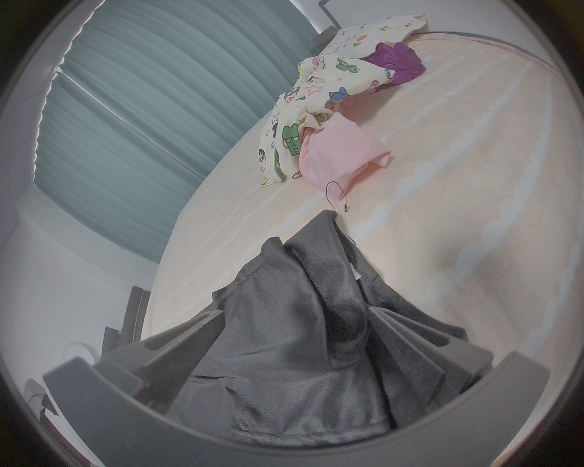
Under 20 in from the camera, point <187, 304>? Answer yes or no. yes
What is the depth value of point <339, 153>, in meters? 0.150 m
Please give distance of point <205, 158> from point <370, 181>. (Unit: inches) 63.4 in
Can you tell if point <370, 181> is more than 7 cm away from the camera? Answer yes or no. yes
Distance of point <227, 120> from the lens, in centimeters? 113.3 cm
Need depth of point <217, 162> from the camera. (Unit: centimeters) 136.5 cm
